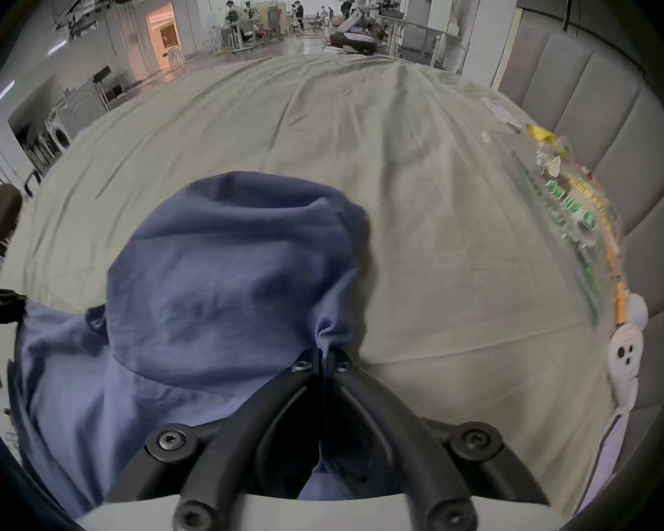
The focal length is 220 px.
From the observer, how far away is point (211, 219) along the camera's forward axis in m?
0.128

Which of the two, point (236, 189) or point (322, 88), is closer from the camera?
point (236, 189)

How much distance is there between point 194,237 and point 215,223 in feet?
0.063

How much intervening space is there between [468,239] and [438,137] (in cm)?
14.6

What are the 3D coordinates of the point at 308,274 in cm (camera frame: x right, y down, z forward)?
(-1.3, 0.5, 12.0)

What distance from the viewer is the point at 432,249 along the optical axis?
13.8 centimetres

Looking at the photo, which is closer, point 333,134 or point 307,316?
point 307,316

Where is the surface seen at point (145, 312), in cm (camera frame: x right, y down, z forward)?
(-12.7, 3.3, 10.8)

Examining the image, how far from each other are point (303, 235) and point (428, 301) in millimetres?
86

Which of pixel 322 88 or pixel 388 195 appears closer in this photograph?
pixel 388 195

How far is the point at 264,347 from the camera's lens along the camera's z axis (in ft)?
0.336

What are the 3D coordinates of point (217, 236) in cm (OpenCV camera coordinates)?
(-7.5, -1.9, 12.9)

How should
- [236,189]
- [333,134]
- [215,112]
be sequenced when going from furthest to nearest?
1. [215,112]
2. [333,134]
3. [236,189]

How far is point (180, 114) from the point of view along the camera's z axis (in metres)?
0.241

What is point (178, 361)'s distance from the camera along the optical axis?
0.310ft

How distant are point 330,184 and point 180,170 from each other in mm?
158

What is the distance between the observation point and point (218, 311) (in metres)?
0.110

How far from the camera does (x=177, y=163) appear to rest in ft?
0.580

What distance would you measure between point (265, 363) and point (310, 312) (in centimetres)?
3.6

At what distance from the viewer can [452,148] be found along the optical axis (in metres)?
0.197

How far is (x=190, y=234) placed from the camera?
12.9 cm

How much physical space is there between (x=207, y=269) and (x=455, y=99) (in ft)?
1.564

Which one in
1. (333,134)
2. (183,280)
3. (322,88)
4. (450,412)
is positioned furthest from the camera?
(322,88)
